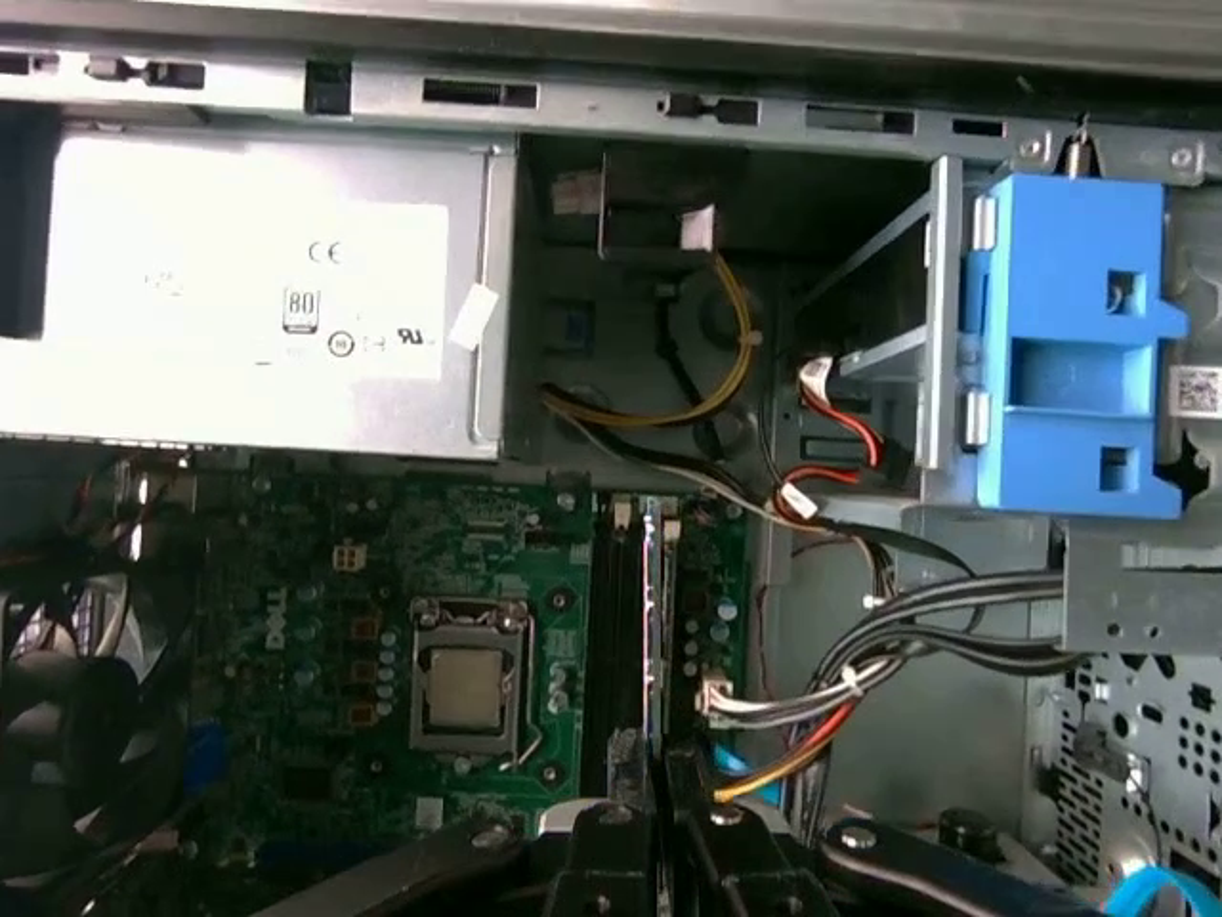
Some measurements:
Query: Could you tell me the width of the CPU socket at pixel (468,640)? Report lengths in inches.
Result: 1.8
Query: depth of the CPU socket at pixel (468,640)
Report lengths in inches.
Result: 12.7
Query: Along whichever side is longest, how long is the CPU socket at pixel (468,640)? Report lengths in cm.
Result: 6.6
